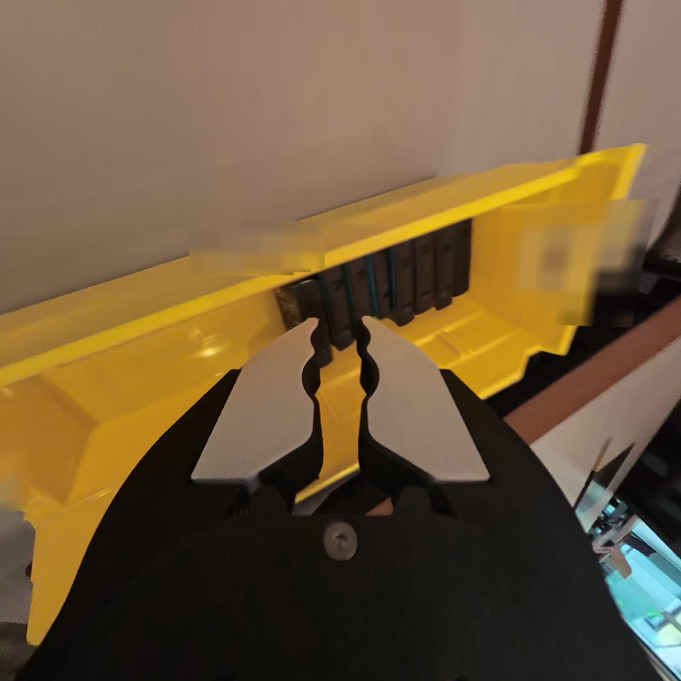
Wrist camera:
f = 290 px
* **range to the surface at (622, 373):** 26.6 centimetres
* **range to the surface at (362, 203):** 16.9 centimetres
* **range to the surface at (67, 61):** 10.8 centimetres
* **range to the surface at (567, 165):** 10.6 centimetres
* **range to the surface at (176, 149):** 13.3 centimetres
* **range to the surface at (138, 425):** 17.3 centimetres
